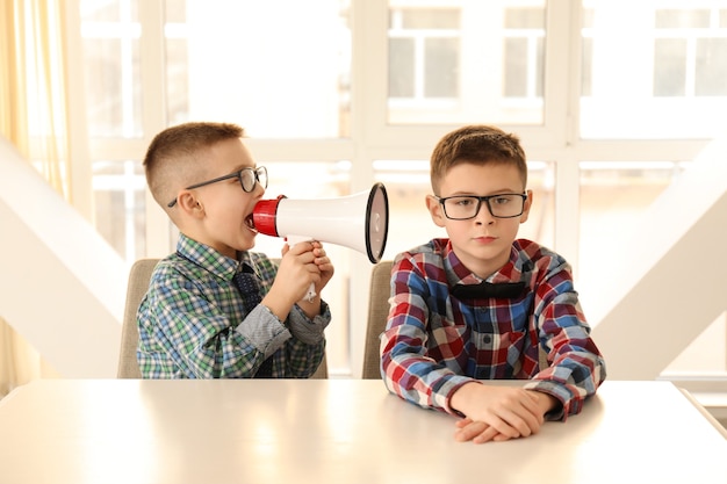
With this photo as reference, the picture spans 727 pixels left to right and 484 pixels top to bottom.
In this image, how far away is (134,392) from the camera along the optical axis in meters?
1.73

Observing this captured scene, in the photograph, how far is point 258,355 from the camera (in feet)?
6.61

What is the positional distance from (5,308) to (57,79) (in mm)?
929

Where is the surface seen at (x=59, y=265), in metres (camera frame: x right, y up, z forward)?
(-0.96, -0.07, 3.20)

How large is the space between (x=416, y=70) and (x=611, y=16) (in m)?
0.76

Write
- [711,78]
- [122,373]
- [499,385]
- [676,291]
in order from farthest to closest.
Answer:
[711,78] > [676,291] > [122,373] > [499,385]

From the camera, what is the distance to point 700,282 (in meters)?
3.29

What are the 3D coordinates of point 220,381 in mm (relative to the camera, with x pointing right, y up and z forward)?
(-253, -246, 1790)

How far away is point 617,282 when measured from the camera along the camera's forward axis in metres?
3.54

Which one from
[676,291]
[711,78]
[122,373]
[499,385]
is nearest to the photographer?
[499,385]

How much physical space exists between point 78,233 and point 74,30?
0.84m

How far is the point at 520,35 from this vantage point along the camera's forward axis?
12.5 ft

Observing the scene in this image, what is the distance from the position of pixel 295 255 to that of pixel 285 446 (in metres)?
0.64

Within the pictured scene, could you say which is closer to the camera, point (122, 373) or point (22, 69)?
point (122, 373)

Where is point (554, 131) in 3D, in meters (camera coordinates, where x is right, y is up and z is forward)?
(0.72, 0.41, 3.81)

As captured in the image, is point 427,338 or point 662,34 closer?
point 427,338

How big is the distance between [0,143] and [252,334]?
185 centimetres

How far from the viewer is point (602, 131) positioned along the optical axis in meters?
3.89

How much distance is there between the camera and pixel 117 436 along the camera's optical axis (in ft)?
4.95

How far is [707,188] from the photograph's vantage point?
11.0 feet

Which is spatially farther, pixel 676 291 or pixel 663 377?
pixel 663 377

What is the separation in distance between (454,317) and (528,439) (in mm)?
574

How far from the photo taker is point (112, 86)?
3.92 metres
